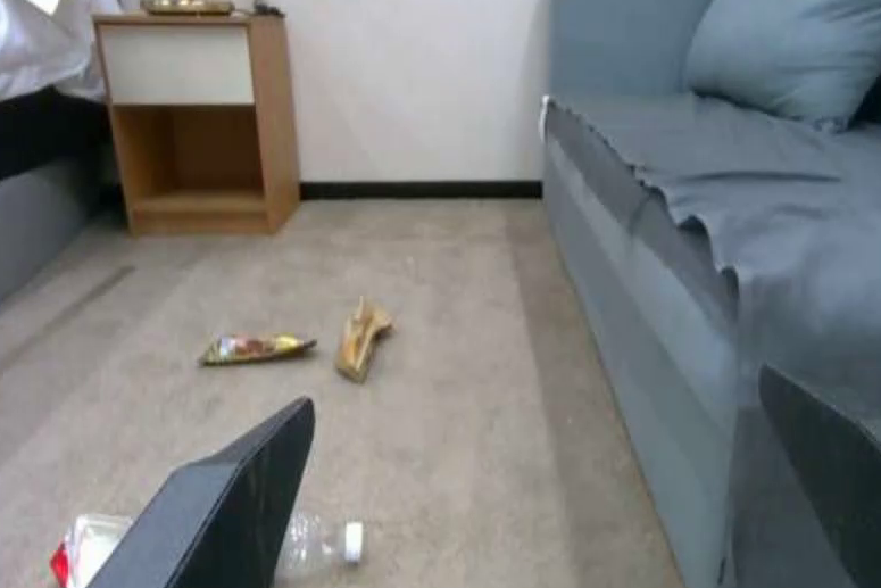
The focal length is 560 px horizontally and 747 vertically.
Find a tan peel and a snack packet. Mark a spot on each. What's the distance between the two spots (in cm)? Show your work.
Tan peel: at (362, 338), depth: about 101.2 cm
Snack packet: at (256, 349), depth: about 103.3 cm
Difference across the image: about 20.1 cm
Depth difference = 103.3 - 101.2 = 2.1 cm
Straight-line distance = sqrt(difference across the image^2 + depth difference^2) = sqrt(20.1^2 + 2.1^2) = 20.2 cm
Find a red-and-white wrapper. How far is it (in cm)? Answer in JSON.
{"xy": [85, 547], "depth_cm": 60.4}
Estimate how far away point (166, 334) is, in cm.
110.7
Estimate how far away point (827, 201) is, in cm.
59.6
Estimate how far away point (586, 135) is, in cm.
102.7
